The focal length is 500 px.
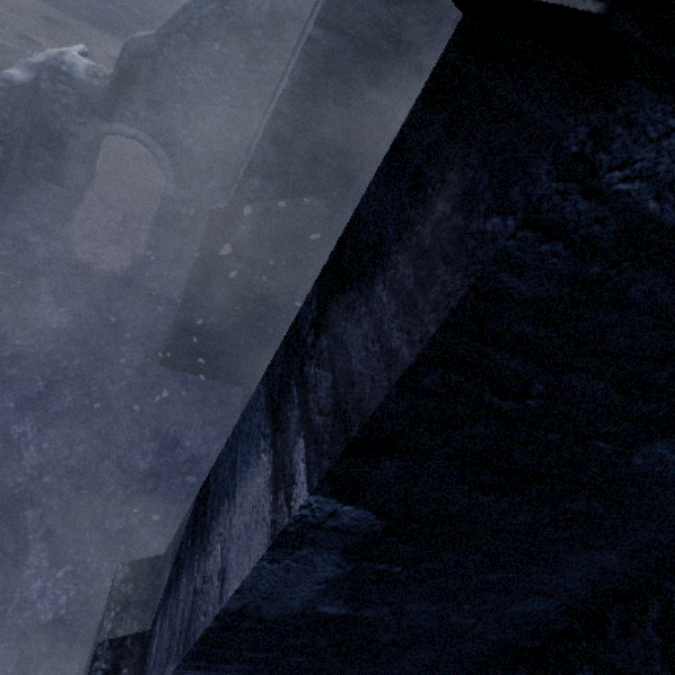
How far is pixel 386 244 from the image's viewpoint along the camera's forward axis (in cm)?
106

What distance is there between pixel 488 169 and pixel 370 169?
4154 mm

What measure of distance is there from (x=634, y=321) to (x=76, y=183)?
9271 mm

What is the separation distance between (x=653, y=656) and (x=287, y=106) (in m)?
4.56

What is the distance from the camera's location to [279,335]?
590 centimetres

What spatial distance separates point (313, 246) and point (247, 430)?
13.6ft

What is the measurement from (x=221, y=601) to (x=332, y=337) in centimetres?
77

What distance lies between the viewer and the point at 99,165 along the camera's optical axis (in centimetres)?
942

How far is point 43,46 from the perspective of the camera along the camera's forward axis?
1258cm

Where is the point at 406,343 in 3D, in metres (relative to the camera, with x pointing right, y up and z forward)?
(0.12, -0.01, 0.86)

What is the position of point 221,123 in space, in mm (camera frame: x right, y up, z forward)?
(-1854, 3418, 7816)

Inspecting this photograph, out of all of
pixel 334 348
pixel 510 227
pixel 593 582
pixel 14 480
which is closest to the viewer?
pixel 510 227

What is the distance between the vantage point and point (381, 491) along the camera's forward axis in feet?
3.49

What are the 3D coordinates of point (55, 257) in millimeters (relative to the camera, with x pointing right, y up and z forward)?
(-3959, 1143, 7001)

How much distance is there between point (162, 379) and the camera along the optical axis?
20.6ft

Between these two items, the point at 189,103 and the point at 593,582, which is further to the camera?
the point at 189,103

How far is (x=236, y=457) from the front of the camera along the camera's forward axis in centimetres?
166

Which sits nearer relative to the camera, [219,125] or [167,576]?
[167,576]

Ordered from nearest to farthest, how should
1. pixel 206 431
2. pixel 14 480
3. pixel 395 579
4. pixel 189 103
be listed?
pixel 395 579, pixel 14 480, pixel 206 431, pixel 189 103

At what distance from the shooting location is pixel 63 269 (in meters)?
6.89

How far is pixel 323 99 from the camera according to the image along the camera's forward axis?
15.0ft

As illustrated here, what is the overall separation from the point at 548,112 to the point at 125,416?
18.8 feet
